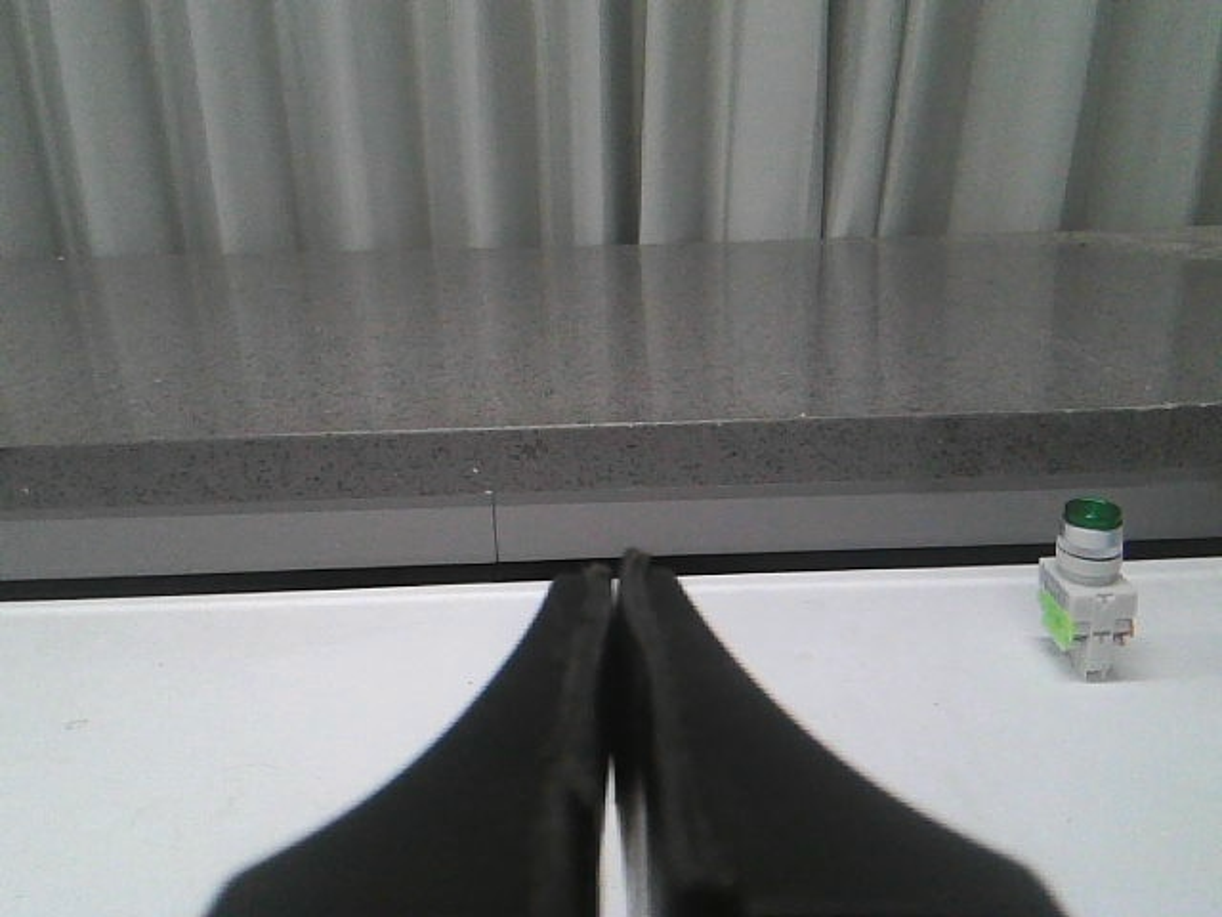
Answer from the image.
(1) Can u tell how long the switch at (1089,608) is
In inches, please. Digits only.
Solution: 3.4
(2) Depth reading at the switch at (1089,608) (inches)? Digits only.
Solution: 16.7
